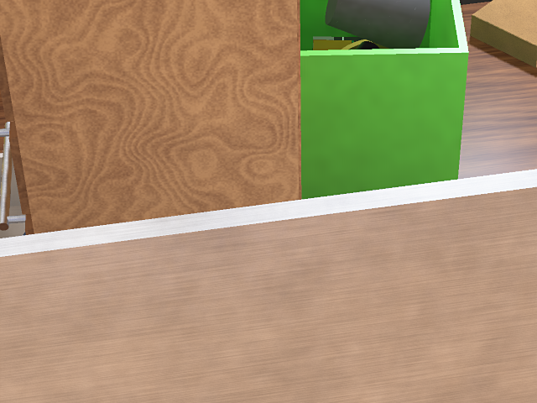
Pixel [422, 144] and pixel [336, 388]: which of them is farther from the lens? Pixel [422, 144].
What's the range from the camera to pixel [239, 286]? 1.17 m.
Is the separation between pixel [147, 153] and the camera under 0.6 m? No.
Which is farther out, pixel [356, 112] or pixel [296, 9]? Pixel [356, 112].
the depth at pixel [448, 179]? 1.81 m.
